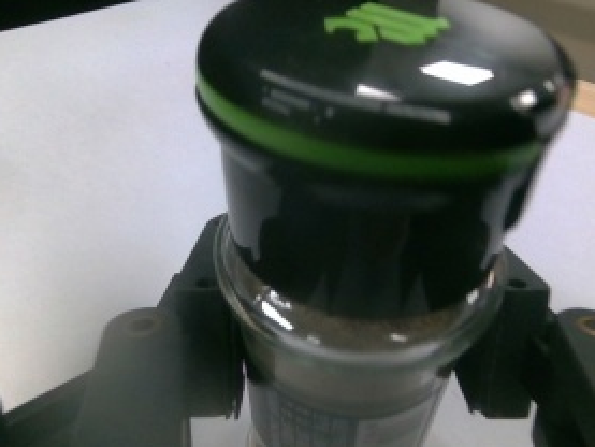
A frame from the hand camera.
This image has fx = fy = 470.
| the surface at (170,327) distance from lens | 6.7 centimetres |
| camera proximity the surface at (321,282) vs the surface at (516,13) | the surface at (321,282) |
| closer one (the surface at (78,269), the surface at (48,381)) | the surface at (48,381) |
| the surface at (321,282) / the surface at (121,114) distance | 23.5 centimetres |
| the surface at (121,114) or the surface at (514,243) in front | the surface at (514,243) |
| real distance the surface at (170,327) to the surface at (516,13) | 141.8 centimetres |
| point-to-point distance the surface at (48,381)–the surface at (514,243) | 16.6 centimetres |
